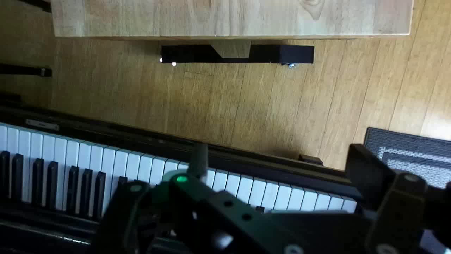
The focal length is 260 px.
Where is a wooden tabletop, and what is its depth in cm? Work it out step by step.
Location: (228, 19)
Opposite edges: (53, 19), (411, 19)
Size in the image = 411 - 53 = 358 px
Real size ≈ 60.8 cm
Depth = focal length * real size / size in the image = 260 * 60.8 / 358 = 44.2 cm
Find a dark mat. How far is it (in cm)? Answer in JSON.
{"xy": [415, 155], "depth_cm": 117.9}
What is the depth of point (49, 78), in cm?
129.4
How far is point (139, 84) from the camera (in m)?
1.271
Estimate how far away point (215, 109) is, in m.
1.265
